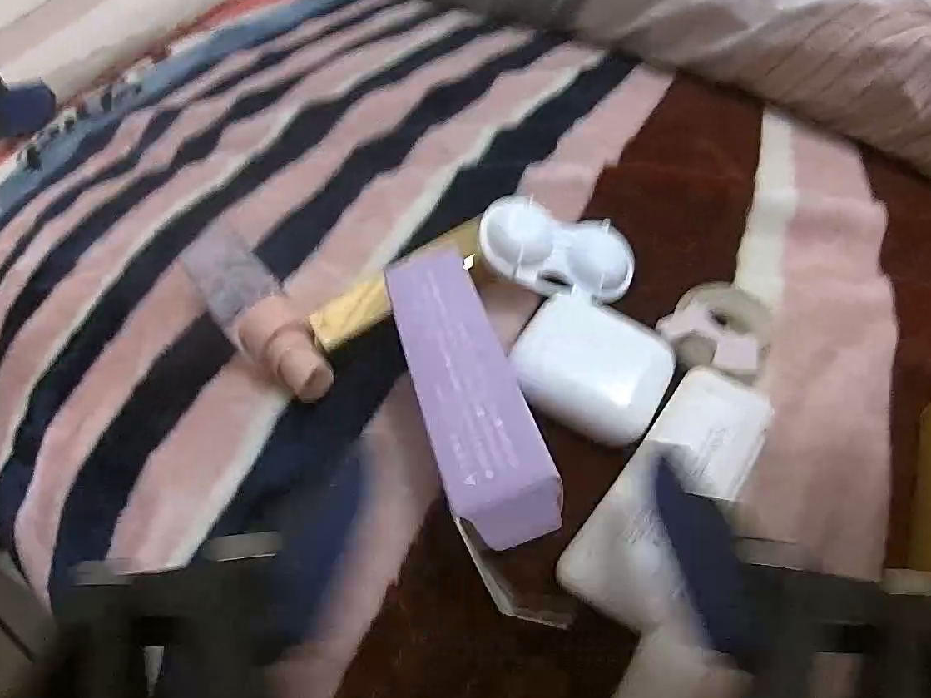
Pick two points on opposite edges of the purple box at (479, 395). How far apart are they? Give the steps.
Actual size ≈ 2.4 cm
Edges: (424, 417), (515, 381)
Size in pixels = √((515 − 424)² + (417 − 381)²) = 98 px
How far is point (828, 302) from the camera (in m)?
0.189
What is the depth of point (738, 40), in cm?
30.6
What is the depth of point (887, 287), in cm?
19.1
